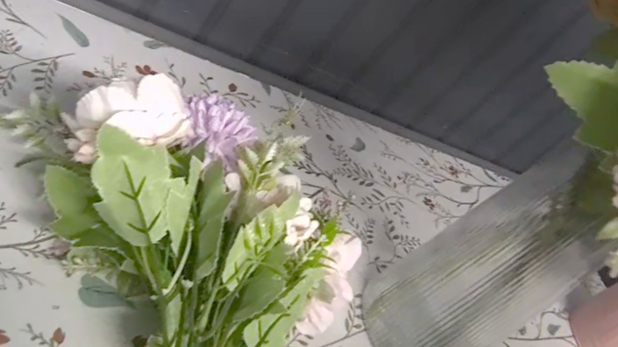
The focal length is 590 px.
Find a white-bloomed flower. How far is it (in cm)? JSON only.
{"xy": [145, 108], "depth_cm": 27.9}
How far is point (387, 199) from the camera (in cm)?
54.0
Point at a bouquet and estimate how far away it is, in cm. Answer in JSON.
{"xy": [187, 214], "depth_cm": 29.3}
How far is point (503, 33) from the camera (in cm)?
61.2
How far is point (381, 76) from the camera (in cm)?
62.3
